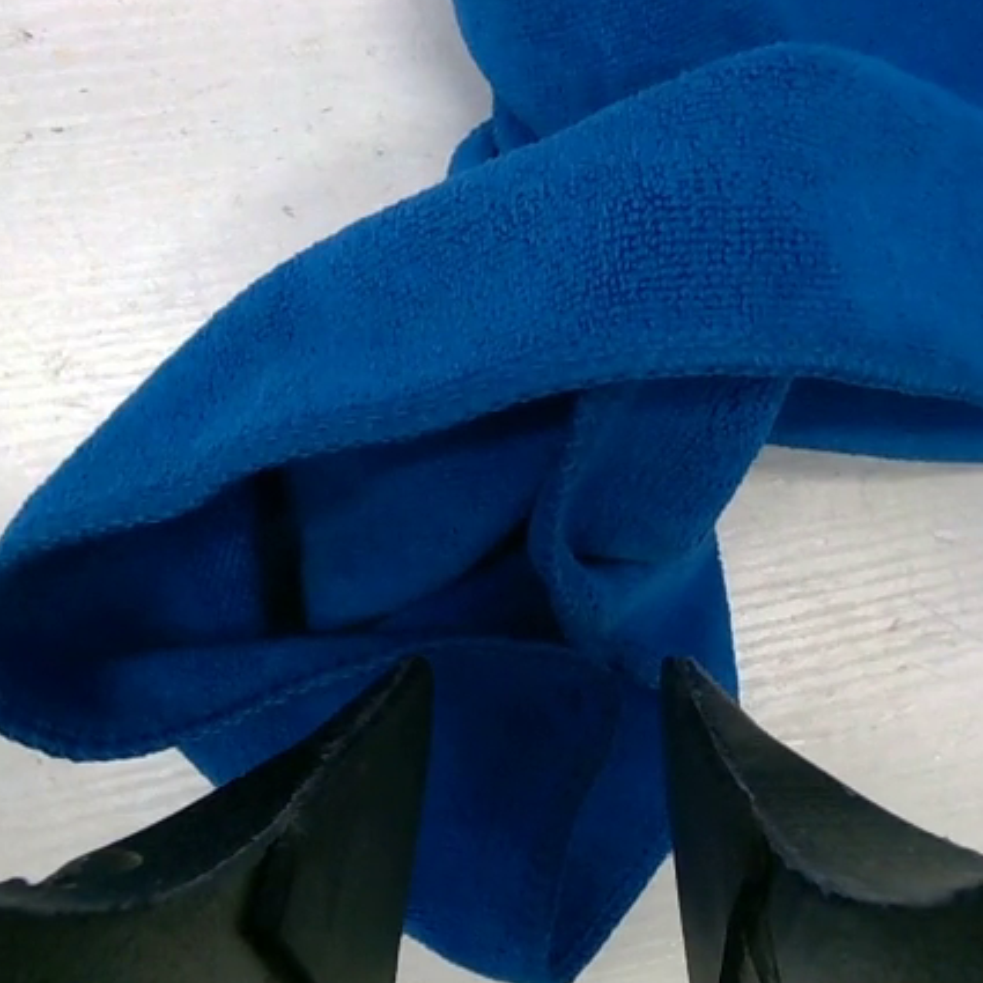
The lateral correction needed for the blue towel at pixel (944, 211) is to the right.
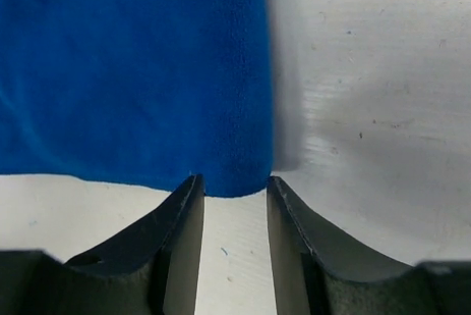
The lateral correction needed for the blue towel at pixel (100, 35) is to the left.
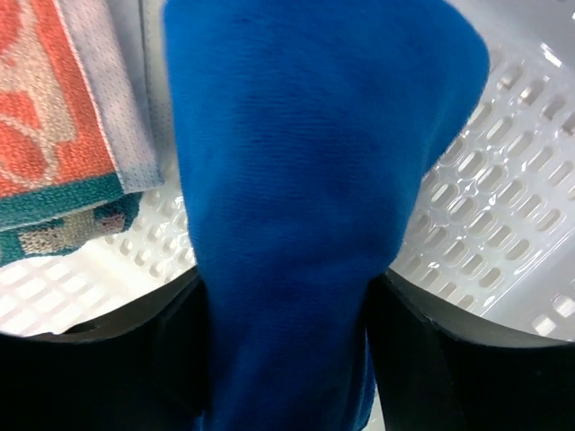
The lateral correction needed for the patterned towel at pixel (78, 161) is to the left.
